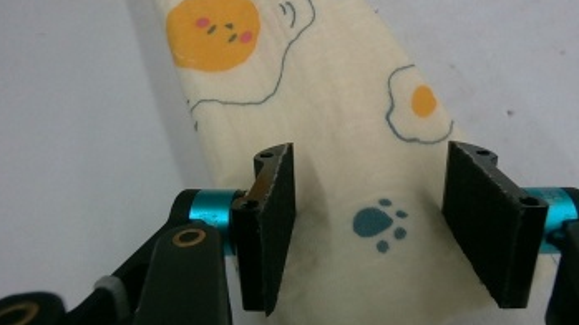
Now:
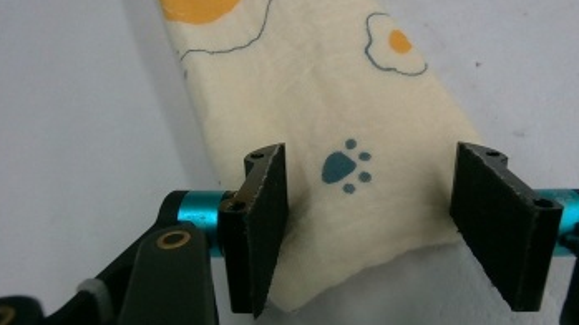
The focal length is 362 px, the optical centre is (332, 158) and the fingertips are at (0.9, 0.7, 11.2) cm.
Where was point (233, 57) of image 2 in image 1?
[247, 111]
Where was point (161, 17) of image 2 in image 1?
[172, 62]
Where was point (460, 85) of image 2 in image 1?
[490, 138]
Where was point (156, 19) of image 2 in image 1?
[169, 59]
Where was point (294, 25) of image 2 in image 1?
[312, 81]
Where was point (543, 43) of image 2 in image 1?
out of view
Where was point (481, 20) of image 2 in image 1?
[513, 60]
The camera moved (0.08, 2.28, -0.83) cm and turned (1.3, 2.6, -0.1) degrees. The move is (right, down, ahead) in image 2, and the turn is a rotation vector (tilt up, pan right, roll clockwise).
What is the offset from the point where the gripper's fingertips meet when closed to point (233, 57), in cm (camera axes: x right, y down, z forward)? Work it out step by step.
Match in image 1: (247, 111)
Lens distortion: small
Without the rotation = (247, 111) rotated by (-1.3, -2.6, 0.1) degrees = (230, 119)
Disparity in y = 119 - 57 = 62 px
Pixels from centre = 119 - 158 = -39 px
Depth = (focal length * move down - pixels from centre * move ahead) / disparity = (362 * 2.28 - (-39) * (-0.83)) / 62 = (825.36 - 32.37) / 62 = 792.99 / 62 = 12.8 cm
Right of the camera = (x - centre x) * depth / focal length = (233 - 332) * 12.8 / 362 = -3.5 cm
Down from the camera = (y - centre y) * depth / focal length = (57 - 158) * 12.8 / 362 = -3.6 cm
From the fingertips = (right, down, depth) - fingertips = (-3.5, -3.6, 12.8) - (0.9, 0.7, 11.2) = (-4.4, -4.3, 1.6) cm
Between the fingers? no
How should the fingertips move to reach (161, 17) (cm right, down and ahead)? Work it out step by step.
Match in image 1: (172, 62)
Lens distortion: small
Without the rotation = (172, 62) rotated by (-1.3, -2.6, 0.1) degrees = (153, 68)
Disparity in y = 68 - 17 = 51 px
Pixels from centre = 68 - 158 = -90 px
Depth = (focal length * move down - pixels from centre * move ahead) / disparity = (362 * 2.28 - (-90) * (-0.83)) / 51 = (825.36 - 74.7) / 51 = 750.66 / 51 = 14.7 cm
Right of the camera = (x - centre x) * depth / focal length = (161 - 332) * 14.7 / 362 = -6.9 cm
Down from the camera = (y - centre y) * depth / focal length = (17 - 158) * 14.7 / 362 = -5.7 cm
From the fingertips = (right, down, depth) - fingertips = (-6.9, -5.7, 14.7) - (0.9, 0.7, 11.2) = (-7.8, -6.4, 3.5) cm
Between the fingers? no
